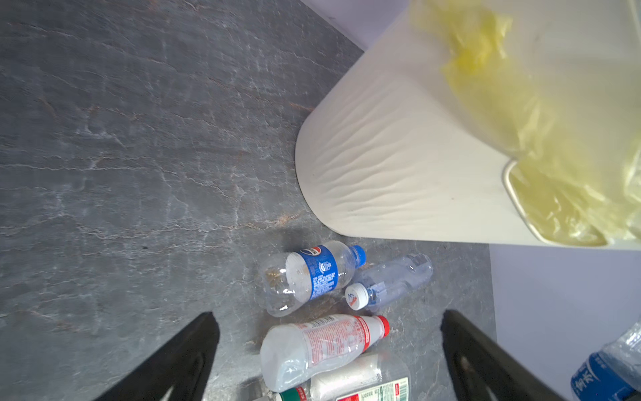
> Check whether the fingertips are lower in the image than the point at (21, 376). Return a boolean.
False
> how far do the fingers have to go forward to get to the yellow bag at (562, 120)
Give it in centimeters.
~4.1 cm
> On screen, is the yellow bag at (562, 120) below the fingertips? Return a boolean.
False
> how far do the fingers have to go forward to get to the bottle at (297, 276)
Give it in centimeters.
~12.2 cm
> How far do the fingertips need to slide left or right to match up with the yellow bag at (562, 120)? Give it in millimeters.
107 mm right
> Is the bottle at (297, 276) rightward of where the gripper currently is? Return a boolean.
False
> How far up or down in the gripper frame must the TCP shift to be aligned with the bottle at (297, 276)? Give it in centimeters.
9.3 cm down
